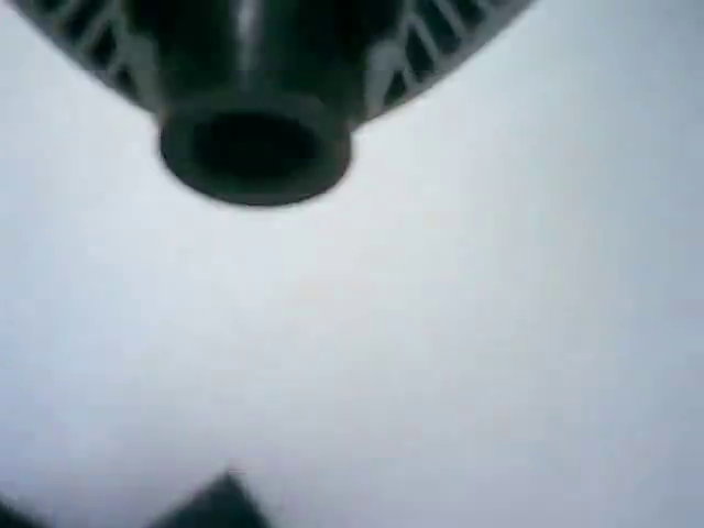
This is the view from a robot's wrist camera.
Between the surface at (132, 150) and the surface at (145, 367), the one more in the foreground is the surface at (132, 150).
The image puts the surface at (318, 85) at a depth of 7 centimetres.
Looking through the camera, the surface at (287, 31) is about 7 centimetres away.
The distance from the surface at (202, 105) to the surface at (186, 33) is 1 centimetre.
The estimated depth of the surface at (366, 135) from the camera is 18 centimetres.
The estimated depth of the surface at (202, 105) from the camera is 7 centimetres.
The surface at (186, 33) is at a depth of 7 centimetres.
